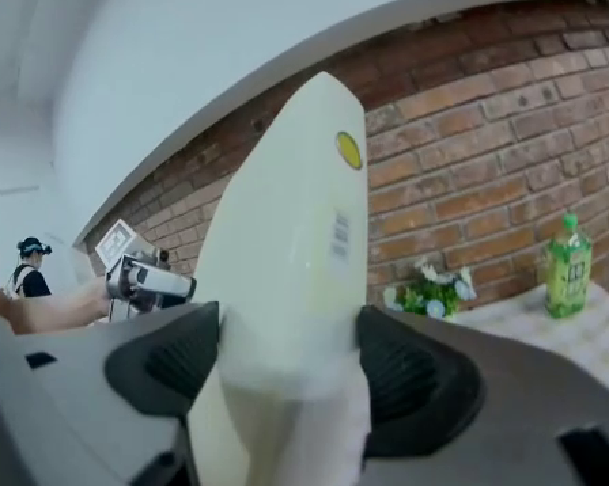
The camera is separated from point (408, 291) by 15.7 in.
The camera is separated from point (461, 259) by 17.0 in.
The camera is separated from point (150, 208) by 30.4 in.
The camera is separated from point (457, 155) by 14.4 in.
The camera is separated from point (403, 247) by 18.6 in.
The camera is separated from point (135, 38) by 14.4 in.
